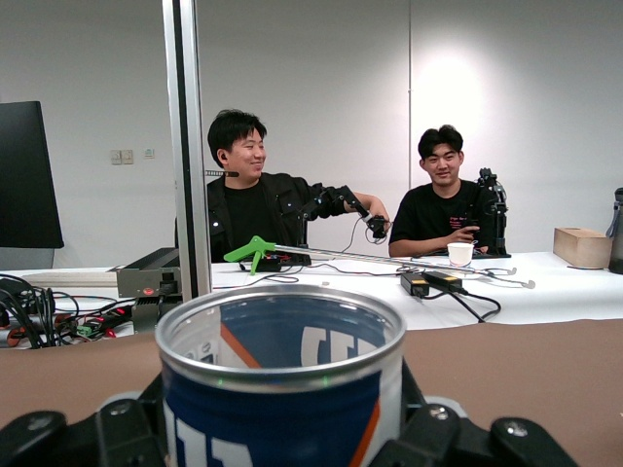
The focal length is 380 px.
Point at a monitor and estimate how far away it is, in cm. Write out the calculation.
Position in the image: (29, 213)
Edge pixels: (32, 101), (32, 247)
Span in pixels = 247 - 101 = 146 px
Actual span: about 31.9 cm
Depth = focal length * actual span / span in pixels = 380 * 31.9 / 146 = 83.0 cm
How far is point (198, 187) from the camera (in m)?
0.553
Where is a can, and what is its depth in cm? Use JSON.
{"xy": [282, 375], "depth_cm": 9.6}
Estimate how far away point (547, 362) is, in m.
0.529
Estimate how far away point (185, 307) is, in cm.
14.5
